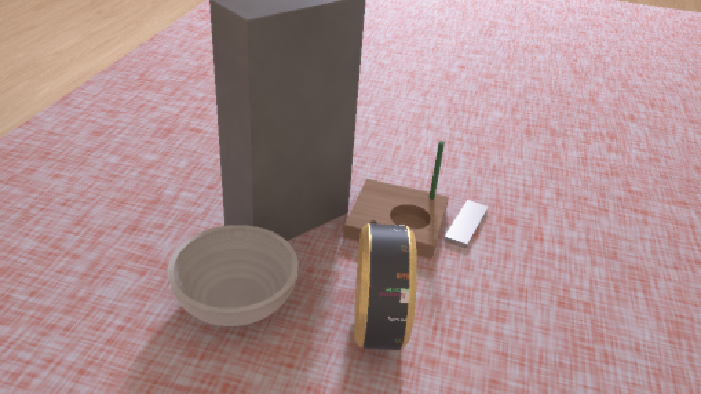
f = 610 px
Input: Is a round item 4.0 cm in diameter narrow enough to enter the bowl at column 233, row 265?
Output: yes
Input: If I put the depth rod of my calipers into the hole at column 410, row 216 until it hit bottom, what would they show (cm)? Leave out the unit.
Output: 1.1
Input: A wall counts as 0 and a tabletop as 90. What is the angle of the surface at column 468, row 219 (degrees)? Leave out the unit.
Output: 90
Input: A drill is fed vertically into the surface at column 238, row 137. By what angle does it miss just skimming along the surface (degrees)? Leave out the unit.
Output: 0
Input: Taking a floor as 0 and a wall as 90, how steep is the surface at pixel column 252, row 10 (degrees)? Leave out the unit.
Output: 0
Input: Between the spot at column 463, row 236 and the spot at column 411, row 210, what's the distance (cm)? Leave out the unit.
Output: 5.3
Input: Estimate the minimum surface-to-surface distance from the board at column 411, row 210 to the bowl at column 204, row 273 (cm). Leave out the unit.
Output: 7.0
